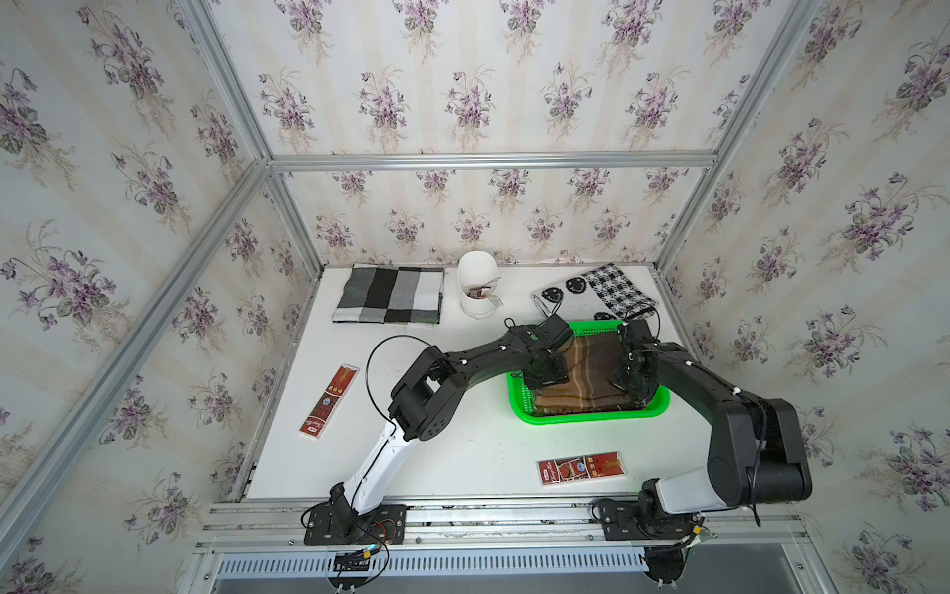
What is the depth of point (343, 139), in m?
0.938
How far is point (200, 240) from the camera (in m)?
0.732
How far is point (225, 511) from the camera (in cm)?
77.5
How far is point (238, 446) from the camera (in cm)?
86.1
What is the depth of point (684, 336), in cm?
108.7
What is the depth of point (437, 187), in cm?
106.2
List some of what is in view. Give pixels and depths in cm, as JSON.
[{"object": "black white checkered scarf", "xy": [372, 294], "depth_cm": 112.2}, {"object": "aluminium front rail frame", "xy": [450, 538], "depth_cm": 73.7}, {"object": "red flat packet front", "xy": [604, 465], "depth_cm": 80.9}]
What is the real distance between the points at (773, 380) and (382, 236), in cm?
112.4
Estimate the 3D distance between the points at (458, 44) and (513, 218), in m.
0.488
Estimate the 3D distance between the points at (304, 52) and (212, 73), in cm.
19.8
